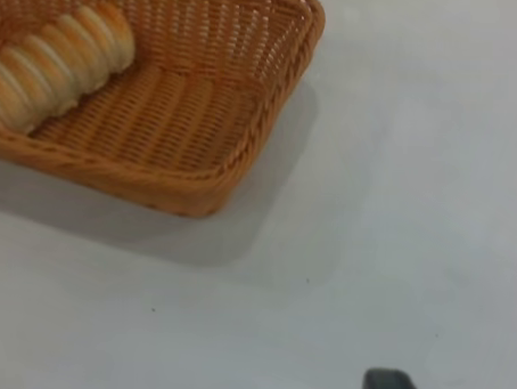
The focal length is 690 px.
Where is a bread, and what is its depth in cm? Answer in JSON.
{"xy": [35, 80], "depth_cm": 49.7}
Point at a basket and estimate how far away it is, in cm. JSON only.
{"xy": [177, 127], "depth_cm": 53.0}
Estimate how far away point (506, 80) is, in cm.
57.6
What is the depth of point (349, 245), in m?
0.491
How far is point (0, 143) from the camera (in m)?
0.424
